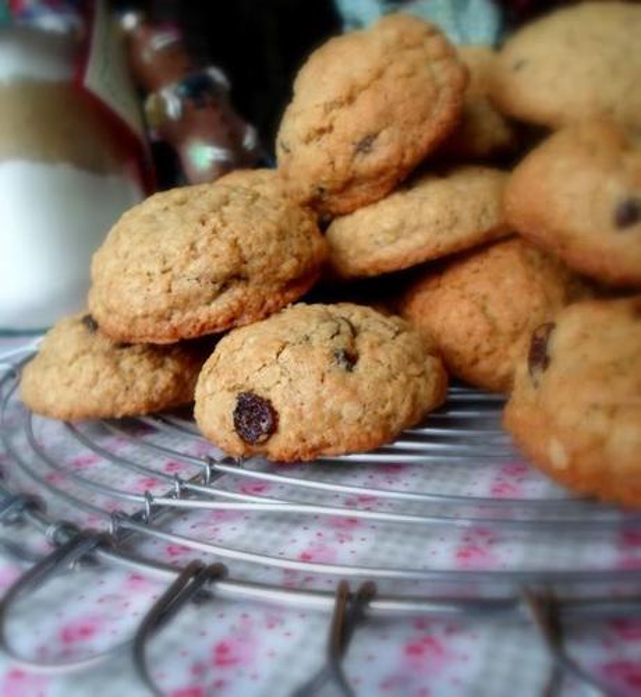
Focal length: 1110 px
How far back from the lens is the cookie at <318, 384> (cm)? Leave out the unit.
25
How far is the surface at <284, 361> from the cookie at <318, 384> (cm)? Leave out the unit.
1
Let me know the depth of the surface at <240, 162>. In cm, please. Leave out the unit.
33
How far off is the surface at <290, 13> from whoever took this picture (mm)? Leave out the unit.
303
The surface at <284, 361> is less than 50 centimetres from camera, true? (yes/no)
yes
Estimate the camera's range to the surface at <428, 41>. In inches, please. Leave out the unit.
11
